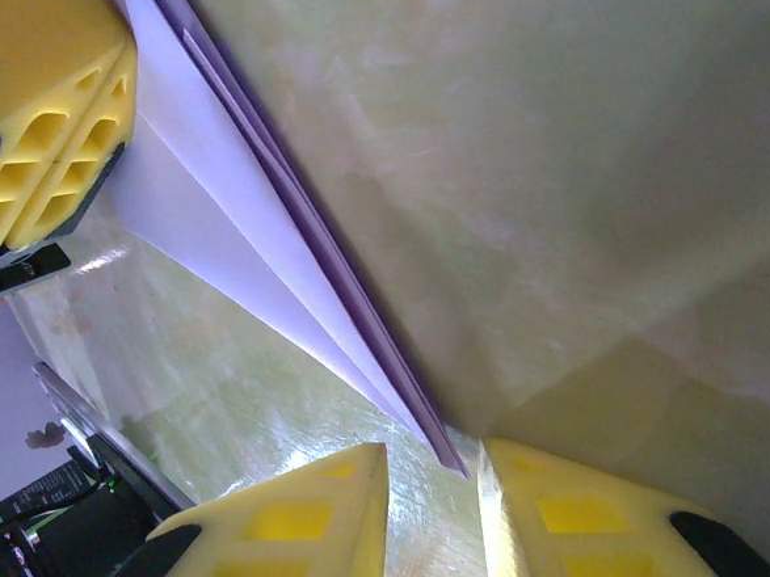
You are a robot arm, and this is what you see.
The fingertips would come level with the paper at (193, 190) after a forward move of 54 mm.
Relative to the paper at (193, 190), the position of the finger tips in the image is lower.
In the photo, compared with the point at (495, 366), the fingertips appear lower.
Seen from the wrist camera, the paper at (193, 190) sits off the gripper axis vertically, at 35 mm up.
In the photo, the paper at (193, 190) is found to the left of the gripper.
